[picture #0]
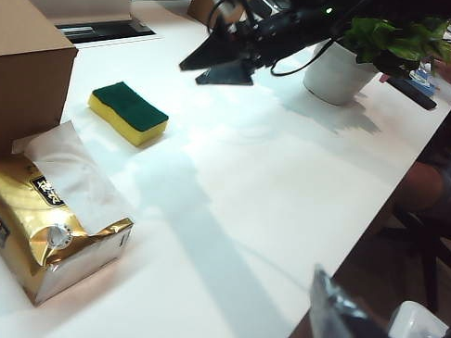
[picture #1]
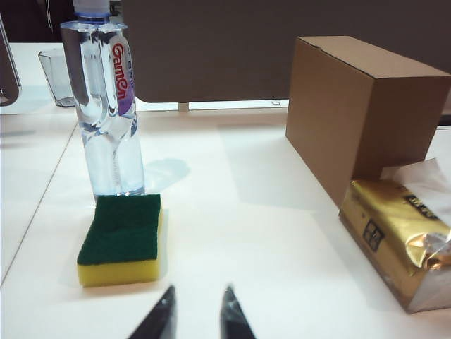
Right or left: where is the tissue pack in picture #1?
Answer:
Right
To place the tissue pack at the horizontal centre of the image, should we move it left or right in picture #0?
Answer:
Right
